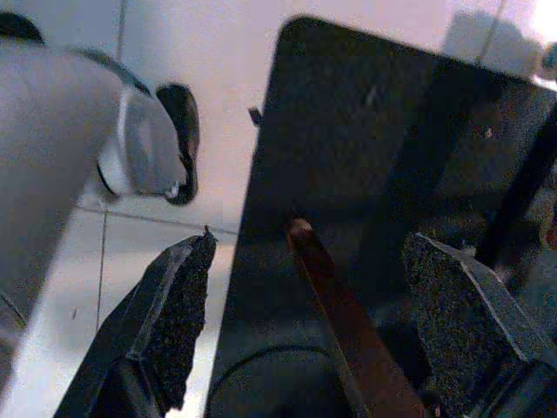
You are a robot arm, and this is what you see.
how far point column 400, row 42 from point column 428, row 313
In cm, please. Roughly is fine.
62
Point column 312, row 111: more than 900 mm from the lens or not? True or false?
false
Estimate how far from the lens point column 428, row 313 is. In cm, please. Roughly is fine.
10
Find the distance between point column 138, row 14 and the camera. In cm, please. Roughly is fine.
51
